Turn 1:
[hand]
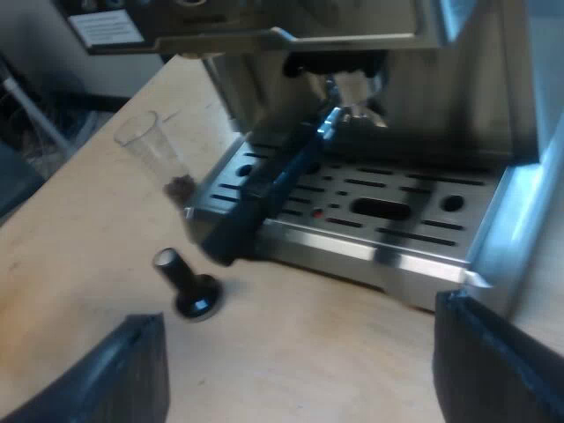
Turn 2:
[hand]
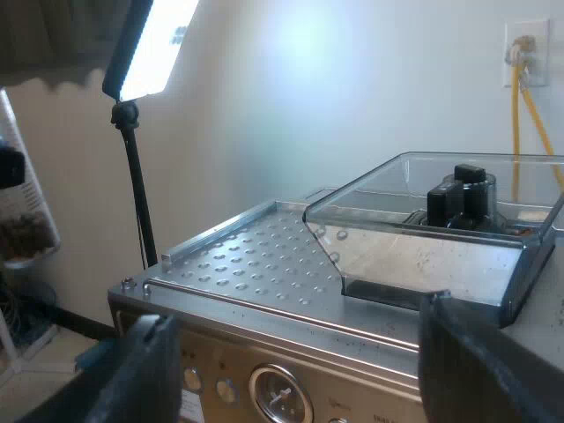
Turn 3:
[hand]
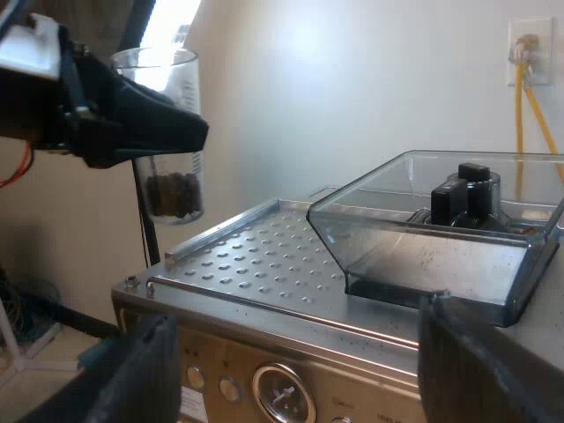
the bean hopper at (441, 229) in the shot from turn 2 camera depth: 28.4 centimetres
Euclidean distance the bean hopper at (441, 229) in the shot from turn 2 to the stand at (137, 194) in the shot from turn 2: 110.6 centimetres
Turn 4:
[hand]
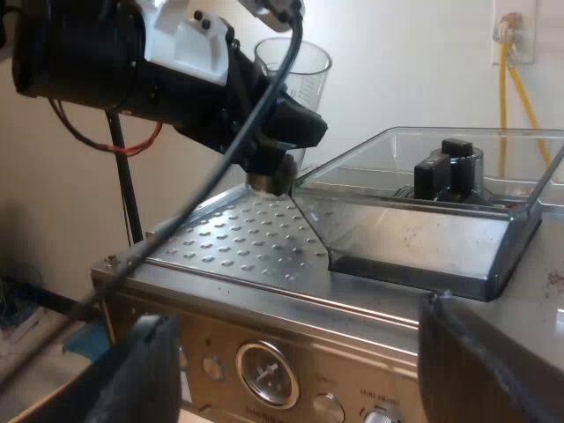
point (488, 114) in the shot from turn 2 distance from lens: 107.2 centimetres
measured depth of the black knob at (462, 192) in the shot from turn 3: 33.9 centimetres
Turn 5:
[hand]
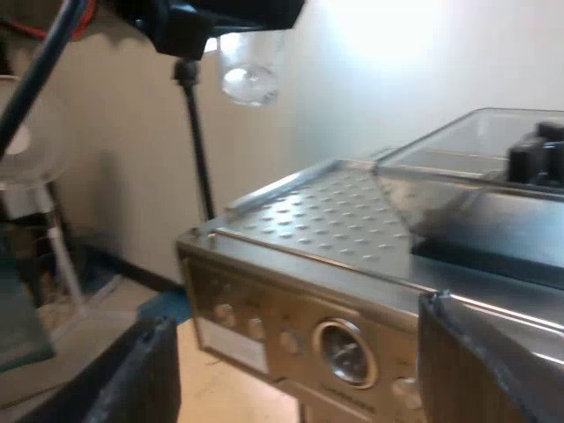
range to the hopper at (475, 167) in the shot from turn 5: 37.9 centimetres
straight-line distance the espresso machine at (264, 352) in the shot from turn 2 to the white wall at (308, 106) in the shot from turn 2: 104.6 centimetres
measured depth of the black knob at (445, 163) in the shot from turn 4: 33.9 centimetres
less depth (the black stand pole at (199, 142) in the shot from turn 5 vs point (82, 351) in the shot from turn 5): the black stand pole at (199, 142) in the shot from turn 5
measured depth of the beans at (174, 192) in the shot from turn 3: 38.0 centimetres
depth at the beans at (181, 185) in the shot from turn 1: 61.7 centimetres
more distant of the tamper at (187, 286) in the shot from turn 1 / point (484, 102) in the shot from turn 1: the tamper at (187, 286) in the shot from turn 1
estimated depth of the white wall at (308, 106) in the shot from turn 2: 129.4 centimetres
